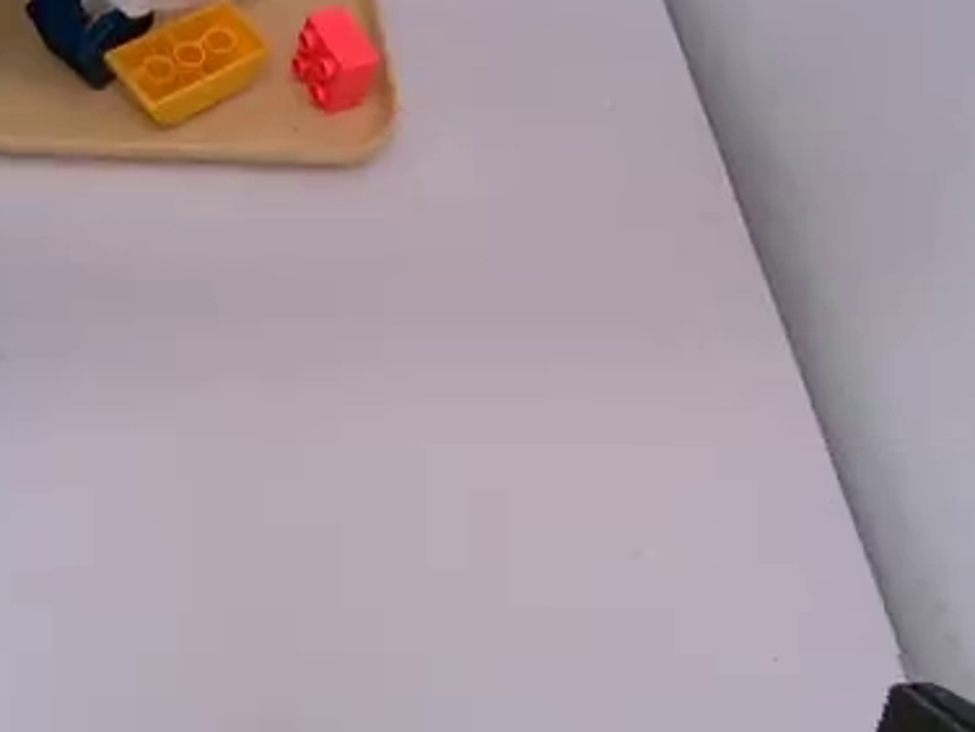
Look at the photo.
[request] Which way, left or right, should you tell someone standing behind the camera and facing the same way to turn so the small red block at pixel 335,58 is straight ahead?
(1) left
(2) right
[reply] 1
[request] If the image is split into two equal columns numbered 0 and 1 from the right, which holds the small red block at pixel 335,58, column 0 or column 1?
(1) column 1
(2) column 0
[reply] 1
